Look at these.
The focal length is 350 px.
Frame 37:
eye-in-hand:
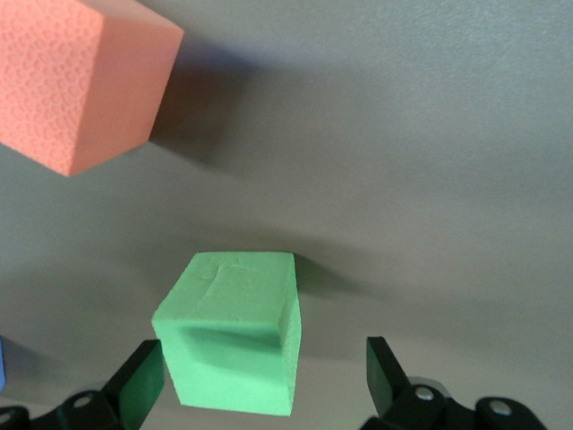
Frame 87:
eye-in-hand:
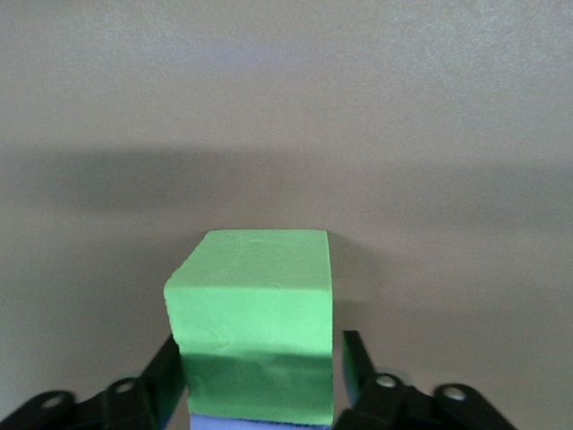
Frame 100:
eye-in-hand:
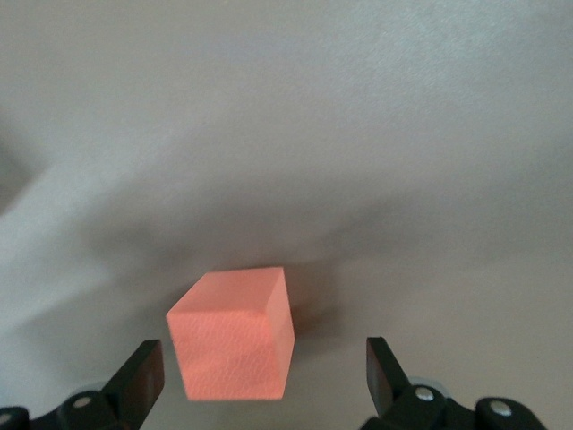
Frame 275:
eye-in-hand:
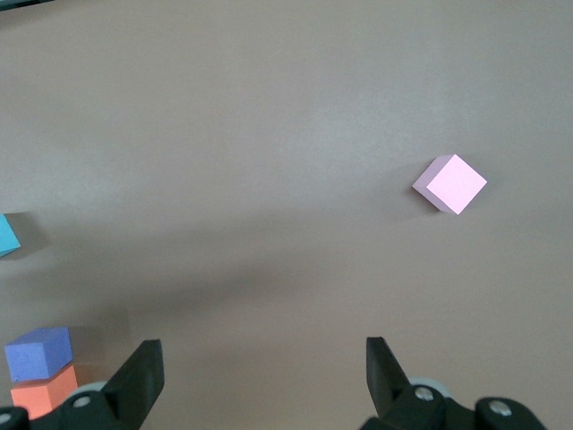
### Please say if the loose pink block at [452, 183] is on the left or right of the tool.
Right.

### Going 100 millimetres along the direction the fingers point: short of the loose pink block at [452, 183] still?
Yes.

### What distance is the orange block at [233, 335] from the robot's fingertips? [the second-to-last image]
39 millimetres.

